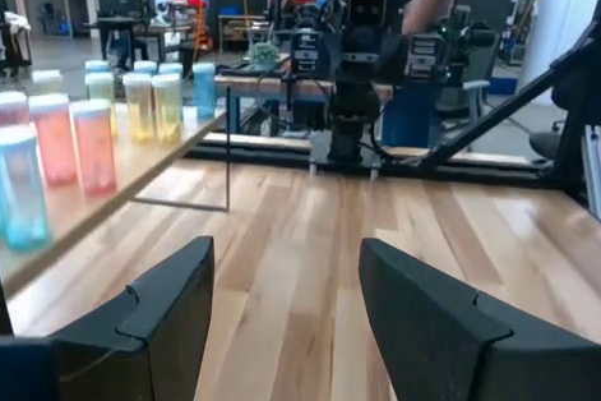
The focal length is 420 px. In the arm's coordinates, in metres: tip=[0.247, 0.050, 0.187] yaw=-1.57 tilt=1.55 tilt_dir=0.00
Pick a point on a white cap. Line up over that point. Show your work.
White cap: pixel (5, 100)
Where the gripper would land: below the picture
Offset right in the picture ≈ -0.189 m
Offset up in the picture ≈ 0.200 m
Picture right, in the arm's axes = (cos(yaw), sin(yaw)) = (cos(-1.57), sin(-1.57)) = (0.001, -1.000)
Picture up, in the arm's axes = (-sin(yaw), cos(yaw)) = (1.000, 0.001)
Move = offset right × picture right + offset up × picture up = -0.189 × (0.001, -1.000) + 0.200 × (1.000, 0.001) = (0.200, 0.189) m
Goal = tip + move = (0.247, 0.050) + (0.200, 0.189) = (0.447, 0.239) m
Distance to move = √(0.200² + 0.189²) = 0.275 m
Already lined up (within 0.02 m)? 0.275 ≥ 0.02, so no
